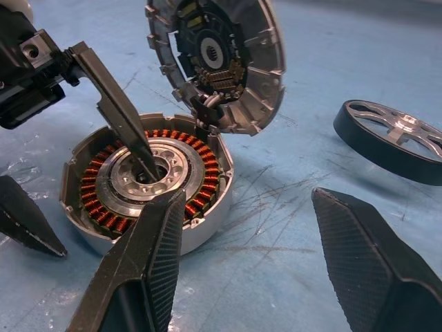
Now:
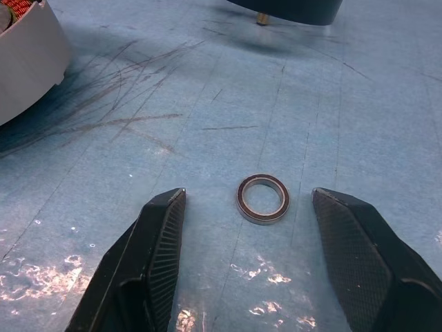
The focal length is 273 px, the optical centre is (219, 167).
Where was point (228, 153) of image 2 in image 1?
hidden
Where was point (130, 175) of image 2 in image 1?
[273, 305]
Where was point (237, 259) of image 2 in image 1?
out of view
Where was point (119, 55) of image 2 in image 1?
[258, 179]
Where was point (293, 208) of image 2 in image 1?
out of view
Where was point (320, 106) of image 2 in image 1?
out of view
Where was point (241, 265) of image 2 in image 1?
out of view
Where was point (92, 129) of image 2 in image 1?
[240, 251]
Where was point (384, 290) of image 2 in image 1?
on the gripper
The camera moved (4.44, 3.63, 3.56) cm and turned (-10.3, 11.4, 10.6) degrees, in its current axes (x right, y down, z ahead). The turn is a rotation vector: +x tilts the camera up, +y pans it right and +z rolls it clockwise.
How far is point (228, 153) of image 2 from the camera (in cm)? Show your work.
In image 1: hidden, so can't triangulate
Estimated depth ≈ 12.0 cm
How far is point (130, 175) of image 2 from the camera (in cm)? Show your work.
In image 1: (273, 305)
Lens distortion: small
Corrected for the turn = (273, 305) rotated by (10.3, -11.4, -10.6) degrees = (234, 239)
Shift in x = 234 − 130 = 104 px
Pixels from centre = 234 − 219 = 15 px
Depth = (focal length × move right − pixels from centre × move ahead) ÷ shift = (273 × 4.44 − 15 × 3.56) ÷ 104 = (1212.12 − 53.4) ÷ 104 = 1158.72 ÷ 104 = 11.1 cm
